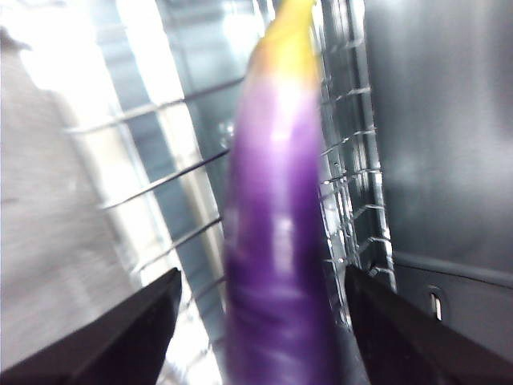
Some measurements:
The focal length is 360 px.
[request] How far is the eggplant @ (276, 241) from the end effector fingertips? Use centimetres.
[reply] My estimate: 2.7 cm.
